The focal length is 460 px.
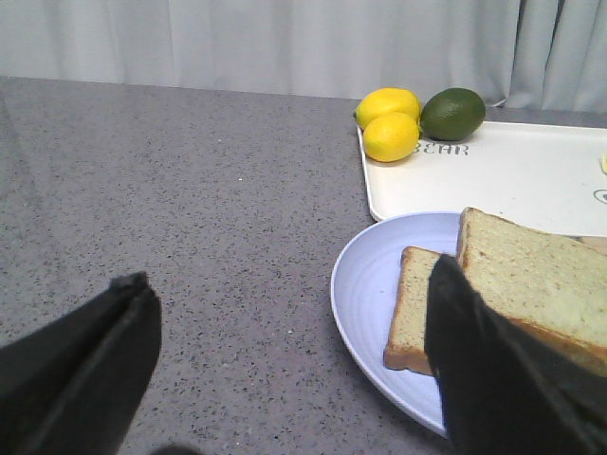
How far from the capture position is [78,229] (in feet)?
1.40

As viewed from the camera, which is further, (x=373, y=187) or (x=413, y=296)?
(x=373, y=187)

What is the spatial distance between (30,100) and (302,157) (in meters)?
0.41

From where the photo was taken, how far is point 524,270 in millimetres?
318

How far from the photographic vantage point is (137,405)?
0.317ft

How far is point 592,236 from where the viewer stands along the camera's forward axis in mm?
428

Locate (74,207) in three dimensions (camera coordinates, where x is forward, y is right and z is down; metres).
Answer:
(0.458, -0.225, 0.001)

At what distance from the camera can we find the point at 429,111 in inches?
23.59

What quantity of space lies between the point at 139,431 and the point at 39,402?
23.6cm

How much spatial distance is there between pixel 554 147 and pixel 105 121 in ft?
1.96

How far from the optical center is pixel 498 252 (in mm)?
329

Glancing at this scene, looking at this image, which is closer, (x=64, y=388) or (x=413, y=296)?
(x=64, y=388)

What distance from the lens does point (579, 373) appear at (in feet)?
0.24

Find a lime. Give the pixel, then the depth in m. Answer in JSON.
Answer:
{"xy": [451, 115], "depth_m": 0.586}

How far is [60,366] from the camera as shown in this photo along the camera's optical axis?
7.1 centimetres

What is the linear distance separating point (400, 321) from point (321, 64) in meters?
0.50

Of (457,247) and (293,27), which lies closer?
(457,247)

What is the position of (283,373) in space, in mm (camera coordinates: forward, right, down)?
(309, -14, 110)
